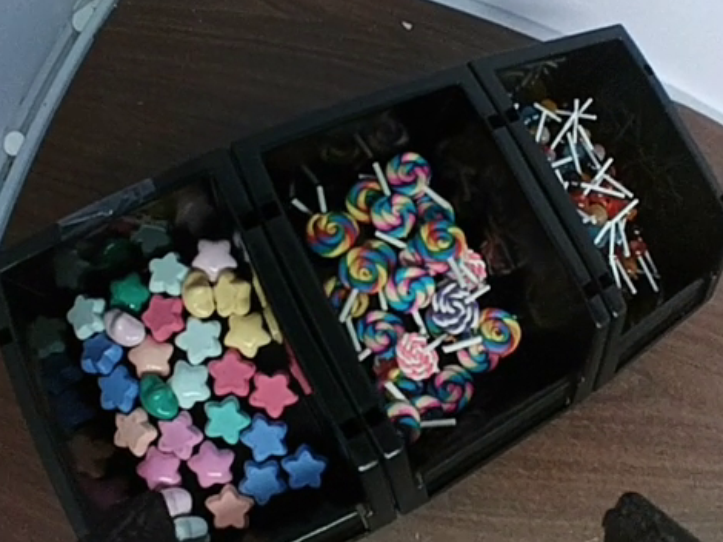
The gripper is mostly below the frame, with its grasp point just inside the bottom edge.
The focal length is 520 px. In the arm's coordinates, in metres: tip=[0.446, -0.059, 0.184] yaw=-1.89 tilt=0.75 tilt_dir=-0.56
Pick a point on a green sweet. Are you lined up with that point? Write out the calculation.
Green sweet: at (159, 399)
Spot straight below the gripper: (322, 463)
Offset right in the image ≈ -0.081 m
Offset up in the image ≈ 0.027 m
Image right, in the arm's axes = (cos(yaw), sin(yaw)) = (cos(-1.89), sin(-1.89)) = (-0.314, -0.949)
Image up, in the arm's axes = (-sin(yaw), cos(yaw)) = (0.949, -0.314)
Move = offset right × image right + offset up × image up = -0.081 × (-0.314, -0.949) + 0.027 × (0.949, -0.314) = (0.051, 0.068) m
Goal = tip + move = (0.446, -0.059) + (0.051, 0.068) = (0.497, 0.009) m
Distance to move = √(0.051² + 0.068²) = 0.085 m
Lined up (within 0.02 m)? 0.085 ≥ 0.02, so no
